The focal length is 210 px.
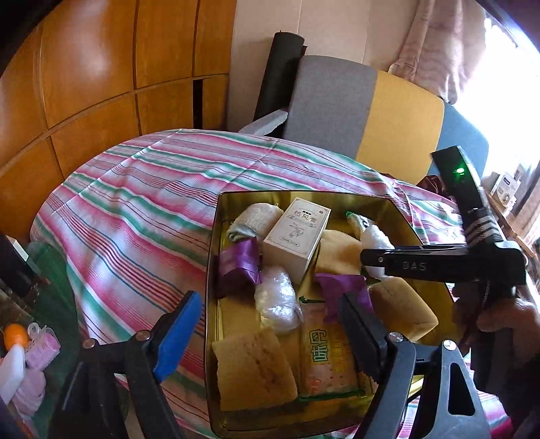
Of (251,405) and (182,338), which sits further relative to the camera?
(251,405)

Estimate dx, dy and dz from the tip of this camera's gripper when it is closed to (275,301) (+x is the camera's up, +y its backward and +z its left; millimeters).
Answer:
(-23, -47, -7)

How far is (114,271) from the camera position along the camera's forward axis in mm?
215

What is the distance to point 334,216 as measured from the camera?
31.9cm

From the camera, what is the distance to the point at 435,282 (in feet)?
0.66

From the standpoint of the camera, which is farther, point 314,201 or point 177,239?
point 314,201

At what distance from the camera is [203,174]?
384 mm

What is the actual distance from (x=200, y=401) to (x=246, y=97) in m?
1.45

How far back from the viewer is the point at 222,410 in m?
0.11

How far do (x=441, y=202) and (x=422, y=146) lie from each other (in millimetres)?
505

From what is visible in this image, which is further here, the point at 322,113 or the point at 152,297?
the point at 322,113

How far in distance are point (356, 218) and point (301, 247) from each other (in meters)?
0.12

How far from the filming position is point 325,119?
0.84 metres

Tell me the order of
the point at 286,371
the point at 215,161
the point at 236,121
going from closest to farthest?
the point at 286,371, the point at 215,161, the point at 236,121

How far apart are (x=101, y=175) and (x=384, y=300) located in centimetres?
60.7

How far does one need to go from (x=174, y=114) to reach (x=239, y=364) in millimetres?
1044

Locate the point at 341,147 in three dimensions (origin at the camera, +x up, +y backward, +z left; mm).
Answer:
(418, -877, -344)

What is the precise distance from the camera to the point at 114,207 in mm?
292

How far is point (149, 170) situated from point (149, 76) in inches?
21.90

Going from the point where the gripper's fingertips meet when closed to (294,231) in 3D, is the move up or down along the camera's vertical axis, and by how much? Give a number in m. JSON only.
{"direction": "up", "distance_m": 0.039}

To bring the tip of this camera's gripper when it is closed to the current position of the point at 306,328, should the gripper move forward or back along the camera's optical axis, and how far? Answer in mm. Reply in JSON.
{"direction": "forward", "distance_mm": 44}

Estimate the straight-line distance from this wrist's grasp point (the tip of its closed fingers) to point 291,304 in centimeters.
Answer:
6.2

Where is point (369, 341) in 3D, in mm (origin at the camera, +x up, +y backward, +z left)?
(-44, -70, -42)

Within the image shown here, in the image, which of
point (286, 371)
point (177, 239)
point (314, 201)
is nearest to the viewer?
point (286, 371)

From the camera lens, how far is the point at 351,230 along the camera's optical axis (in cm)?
31.0

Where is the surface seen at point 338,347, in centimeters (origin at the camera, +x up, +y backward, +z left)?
(-10.0, -15.9, -6.3)

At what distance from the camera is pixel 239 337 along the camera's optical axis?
0.16m
